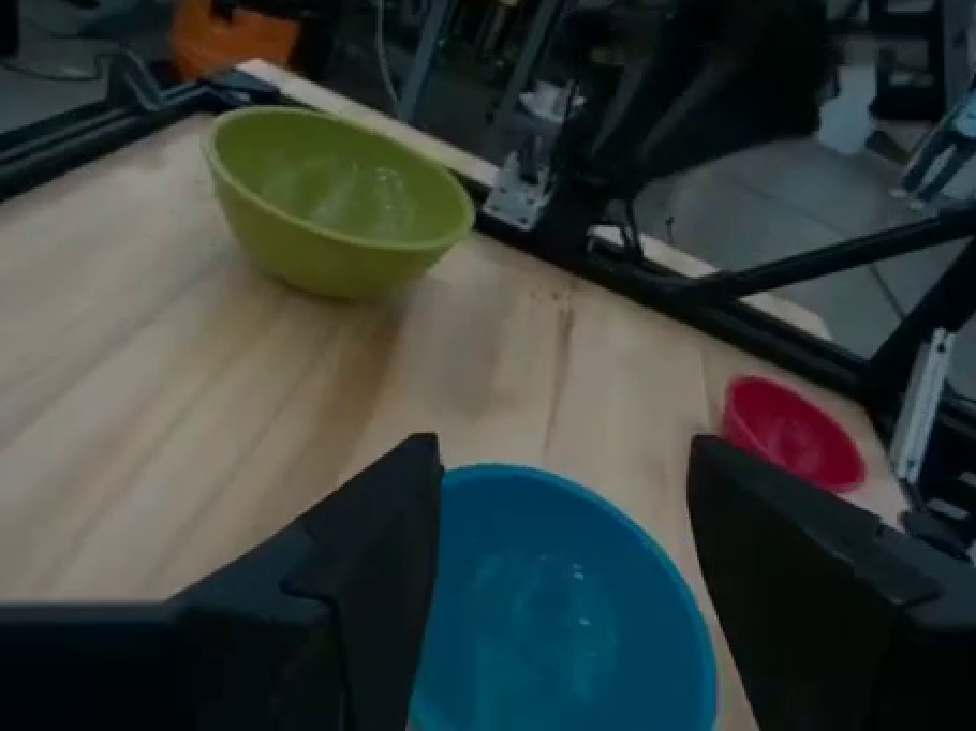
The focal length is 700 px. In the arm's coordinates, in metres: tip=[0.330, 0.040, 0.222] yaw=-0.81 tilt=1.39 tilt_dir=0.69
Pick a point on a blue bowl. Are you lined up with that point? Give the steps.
Blue bowl: at (554, 616)
Going straight down, the gripper lands: below the image
Error right in the image ≈ 0.087 m
Error up in the image ≈ 0.141 m
Image right, in the arm's axes = (cos(yaw), sin(yaw)) = (cos(-0.81), sin(-0.81)) = (0.689, -0.724)
Image up, in the arm's axes = (-sin(yaw), cos(yaw)) = (0.724, 0.689)
Move = error right × image right + error up × image up = 0.087 × (0.689, -0.724) + 0.141 × (0.724, 0.689) = (0.162, 0.034) m
New position = tip + move = (0.330, 0.040) + (0.162, 0.034) = (0.492, 0.074) m
Distance to move = √(0.162² + 0.034²) = 0.166 m
Lined up (within 0.02 m)? 0.166 ≥ 0.02, so no
